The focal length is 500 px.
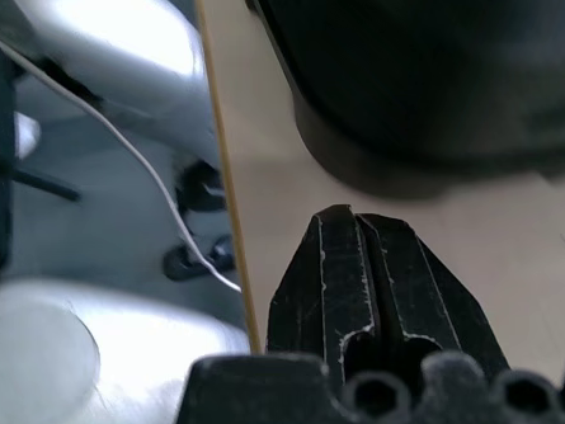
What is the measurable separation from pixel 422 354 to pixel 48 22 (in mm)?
311

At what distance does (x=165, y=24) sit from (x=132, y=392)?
0.839ft

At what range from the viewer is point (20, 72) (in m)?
0.325

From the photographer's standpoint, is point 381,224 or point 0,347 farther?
point 0,347

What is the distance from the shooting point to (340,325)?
0.063 m

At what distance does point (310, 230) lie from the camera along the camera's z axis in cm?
8.7

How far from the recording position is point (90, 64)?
0.337 metres

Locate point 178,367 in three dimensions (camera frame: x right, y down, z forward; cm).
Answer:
(-5.5, 8.3, 27.1)

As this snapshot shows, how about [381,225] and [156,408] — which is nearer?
[381,225]

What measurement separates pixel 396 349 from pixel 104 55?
12.91 inches

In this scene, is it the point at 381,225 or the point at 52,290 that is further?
the point at 52,290

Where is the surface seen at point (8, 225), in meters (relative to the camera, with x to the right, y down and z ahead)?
(-0.136, 0.007, 0.258)

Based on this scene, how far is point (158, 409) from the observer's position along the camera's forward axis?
257mm

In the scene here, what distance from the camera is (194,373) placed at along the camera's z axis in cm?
6.2

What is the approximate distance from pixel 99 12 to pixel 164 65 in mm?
59

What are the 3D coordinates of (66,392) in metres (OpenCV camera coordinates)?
(-0.099, 0.083, 0.236)

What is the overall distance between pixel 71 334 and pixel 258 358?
0.211 m

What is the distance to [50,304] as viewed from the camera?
0.811ft

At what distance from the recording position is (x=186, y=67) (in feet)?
1.271

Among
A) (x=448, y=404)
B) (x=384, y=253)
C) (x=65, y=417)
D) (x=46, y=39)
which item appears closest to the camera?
(x=448, y=404)

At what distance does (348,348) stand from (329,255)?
0.017 meters

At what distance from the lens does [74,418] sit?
9.23 inches

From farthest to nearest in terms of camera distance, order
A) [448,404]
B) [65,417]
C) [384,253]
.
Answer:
[65,417], [384,253], [448,404]
